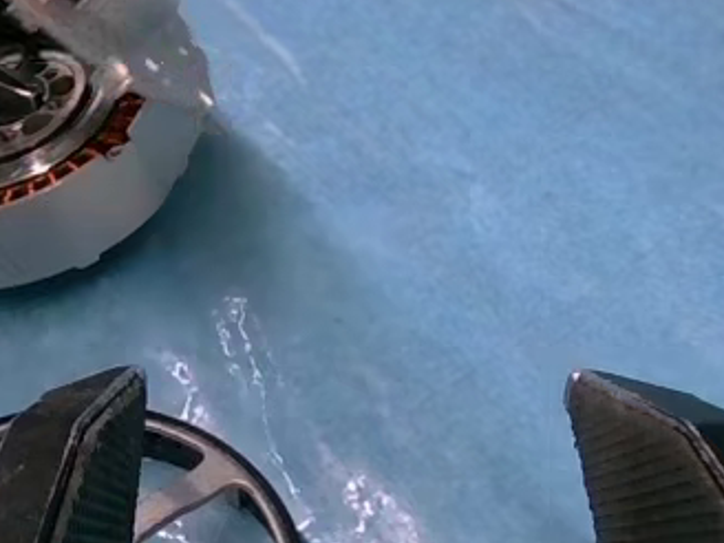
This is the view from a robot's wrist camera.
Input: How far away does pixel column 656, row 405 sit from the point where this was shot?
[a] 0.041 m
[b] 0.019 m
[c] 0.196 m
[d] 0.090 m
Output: [d] 0.090 m
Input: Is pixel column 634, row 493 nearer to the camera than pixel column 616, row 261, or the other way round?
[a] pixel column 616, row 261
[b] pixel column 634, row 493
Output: [b] pixel column 634, row 493
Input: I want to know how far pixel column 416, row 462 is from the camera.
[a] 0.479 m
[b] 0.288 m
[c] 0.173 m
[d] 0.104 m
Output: [c] 0.173 m
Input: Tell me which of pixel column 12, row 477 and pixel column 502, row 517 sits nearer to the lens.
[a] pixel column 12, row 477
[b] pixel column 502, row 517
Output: [a] pixel column 12, row 477
